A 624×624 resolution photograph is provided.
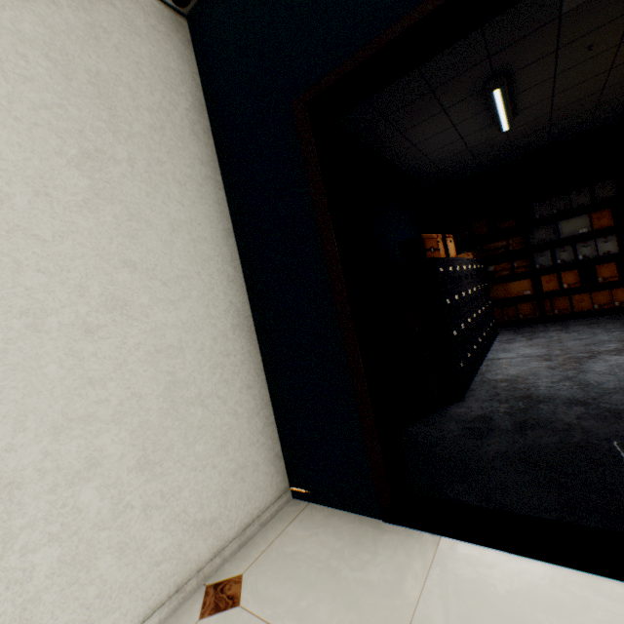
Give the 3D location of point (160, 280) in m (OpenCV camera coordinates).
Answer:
(-0.73, -0.15, 1.50)

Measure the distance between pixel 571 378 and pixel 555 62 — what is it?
9.99ft

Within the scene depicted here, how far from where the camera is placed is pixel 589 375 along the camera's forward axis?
2777 mm

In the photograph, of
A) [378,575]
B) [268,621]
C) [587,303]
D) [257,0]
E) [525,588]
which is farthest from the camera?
[587,303]

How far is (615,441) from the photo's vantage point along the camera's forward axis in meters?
1.78

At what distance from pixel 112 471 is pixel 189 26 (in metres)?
2.47

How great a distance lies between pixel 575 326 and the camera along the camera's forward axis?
4750 millimetres

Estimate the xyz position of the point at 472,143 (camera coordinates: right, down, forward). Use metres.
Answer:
(2.32, -2.43, 4.52)

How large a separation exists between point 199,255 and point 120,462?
3.36ft

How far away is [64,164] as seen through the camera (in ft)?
4.15

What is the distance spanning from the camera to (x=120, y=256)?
1.37 meters

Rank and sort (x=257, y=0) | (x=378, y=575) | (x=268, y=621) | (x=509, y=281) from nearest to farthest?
(x=268, y=621)
(x=378, y=575)
(x=257, y=0)
(x=509, y=281)

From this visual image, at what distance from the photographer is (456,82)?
119 inches

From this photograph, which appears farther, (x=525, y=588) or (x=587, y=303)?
(x=587, y=303)

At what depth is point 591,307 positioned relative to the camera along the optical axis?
5.12 metres

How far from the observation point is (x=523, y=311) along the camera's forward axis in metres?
5.68

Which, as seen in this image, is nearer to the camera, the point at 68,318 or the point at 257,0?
the point at 68,318

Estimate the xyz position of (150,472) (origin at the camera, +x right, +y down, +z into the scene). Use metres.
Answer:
(-0.69, 0.68, 1.33)

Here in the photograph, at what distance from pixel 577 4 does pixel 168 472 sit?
4.18 metres

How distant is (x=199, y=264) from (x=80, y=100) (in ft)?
2.75

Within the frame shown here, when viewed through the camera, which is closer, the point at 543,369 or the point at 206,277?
the point at 206,277

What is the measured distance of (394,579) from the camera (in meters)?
1.23

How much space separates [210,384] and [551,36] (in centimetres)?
391
